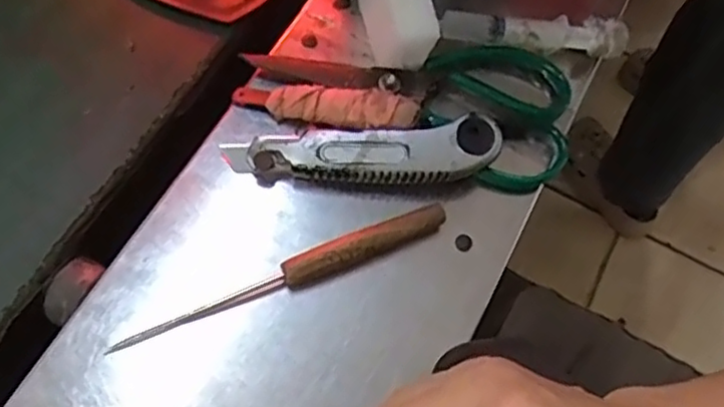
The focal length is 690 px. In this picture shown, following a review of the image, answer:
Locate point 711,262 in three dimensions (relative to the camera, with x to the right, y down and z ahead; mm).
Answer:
(682, 114, 1346)

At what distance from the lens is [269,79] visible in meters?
0.45

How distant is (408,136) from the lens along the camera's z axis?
408mm

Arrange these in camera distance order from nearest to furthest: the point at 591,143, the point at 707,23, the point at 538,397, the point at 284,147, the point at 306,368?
the point at 538,397, the point at 306,368, the point at 284,147, the point at 707,23, the point at 591,143

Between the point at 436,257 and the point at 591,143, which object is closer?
the point at 436,257

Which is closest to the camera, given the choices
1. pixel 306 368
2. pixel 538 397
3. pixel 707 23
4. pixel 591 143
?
pixel 538 397

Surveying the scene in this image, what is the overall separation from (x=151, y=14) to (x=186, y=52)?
0.135 ft

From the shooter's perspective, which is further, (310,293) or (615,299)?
(615,299)

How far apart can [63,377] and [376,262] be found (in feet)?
0.58

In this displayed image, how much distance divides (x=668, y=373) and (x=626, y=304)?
3.468ft

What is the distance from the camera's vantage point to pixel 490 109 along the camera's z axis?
45.5 cm

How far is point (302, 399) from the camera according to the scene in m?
0.37

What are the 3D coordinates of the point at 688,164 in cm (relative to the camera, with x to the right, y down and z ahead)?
(66.6, -7.9, 140.8)

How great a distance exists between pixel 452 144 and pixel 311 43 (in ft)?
0.42

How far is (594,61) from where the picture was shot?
1.575 ft

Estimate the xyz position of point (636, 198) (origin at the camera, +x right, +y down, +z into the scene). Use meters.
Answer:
(0.525, -0.009, 1.320)

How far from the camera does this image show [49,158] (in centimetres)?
44.3

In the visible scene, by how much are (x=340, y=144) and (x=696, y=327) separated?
4.149 ft

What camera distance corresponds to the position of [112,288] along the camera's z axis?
383mm

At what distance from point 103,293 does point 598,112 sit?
52.75 inches

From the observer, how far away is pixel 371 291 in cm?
39.5

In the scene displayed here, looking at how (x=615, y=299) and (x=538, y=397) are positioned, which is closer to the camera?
(x=538, y=397)

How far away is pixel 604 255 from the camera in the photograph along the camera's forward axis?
138.8 cm
